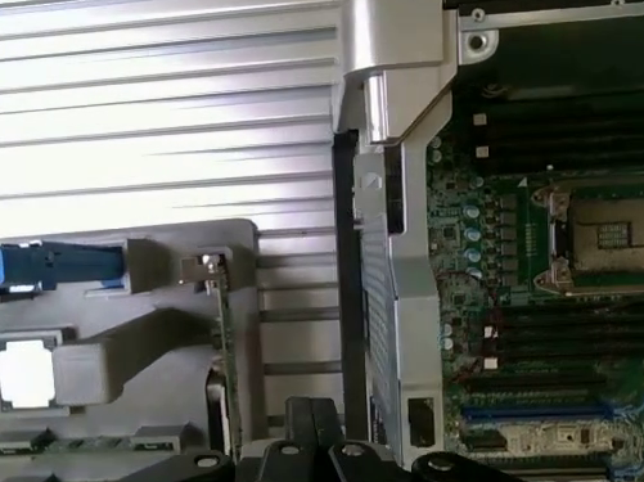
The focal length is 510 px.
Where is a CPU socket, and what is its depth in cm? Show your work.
Position in the image: (613, 238)
Edge pixels: (607, 179), (611, 293)
Span in the image = sqrt((611 - 607)^2 + (293 - 179)^2) = 114 px
True span: about 7.5 cm
Distance from the camera = focal length * true span / span in the image = 510 * 7.5 / 114 = 33.6 cm
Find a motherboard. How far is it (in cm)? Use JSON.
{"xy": [557, 196], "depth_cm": 32.6}
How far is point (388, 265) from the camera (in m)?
0.209
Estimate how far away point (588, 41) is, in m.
0.223
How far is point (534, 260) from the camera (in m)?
0.333
